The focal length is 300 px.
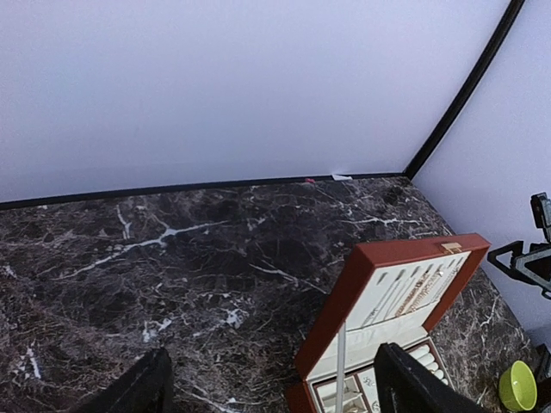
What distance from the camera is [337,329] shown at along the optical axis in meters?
0.244

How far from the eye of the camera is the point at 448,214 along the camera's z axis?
828 mm

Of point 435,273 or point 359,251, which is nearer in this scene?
point 359,251

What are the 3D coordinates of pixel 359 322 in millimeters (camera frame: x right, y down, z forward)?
(99, 124, 294)

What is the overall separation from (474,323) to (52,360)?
0.756 metres

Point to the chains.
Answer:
(413, 292)

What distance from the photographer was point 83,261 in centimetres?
34.6

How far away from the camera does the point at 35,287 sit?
0.291 m

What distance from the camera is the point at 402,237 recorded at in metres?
0.633

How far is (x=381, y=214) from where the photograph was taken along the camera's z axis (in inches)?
26.25

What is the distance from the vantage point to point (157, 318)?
33.5 centimetres

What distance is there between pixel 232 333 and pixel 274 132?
36.2 cm

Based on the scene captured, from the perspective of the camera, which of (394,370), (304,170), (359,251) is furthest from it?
(304,170)

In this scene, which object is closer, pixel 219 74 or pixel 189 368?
pixel 189 368

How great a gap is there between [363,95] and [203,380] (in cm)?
58.7

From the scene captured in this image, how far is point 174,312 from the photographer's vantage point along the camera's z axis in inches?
13.75

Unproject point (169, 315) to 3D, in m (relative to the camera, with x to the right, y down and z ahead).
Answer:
(-0.125, 0.136, 0.344)

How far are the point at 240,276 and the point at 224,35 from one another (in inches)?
13.68
